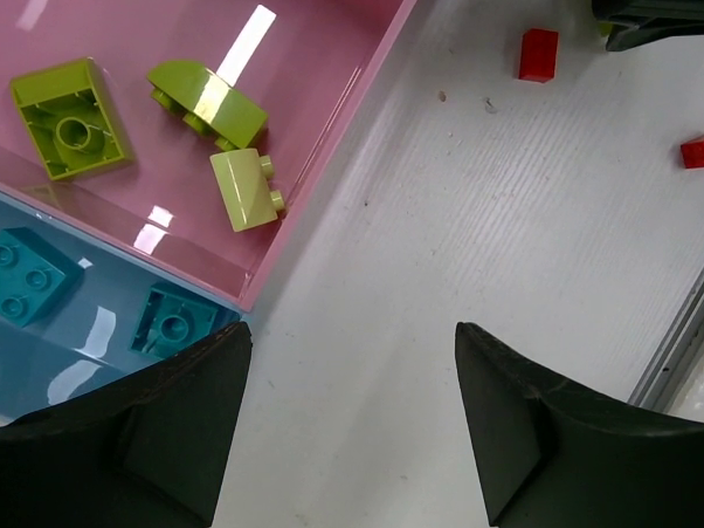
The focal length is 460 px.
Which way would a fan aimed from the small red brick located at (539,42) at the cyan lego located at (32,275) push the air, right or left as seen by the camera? left
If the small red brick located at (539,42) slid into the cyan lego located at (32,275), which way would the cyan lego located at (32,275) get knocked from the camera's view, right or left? left
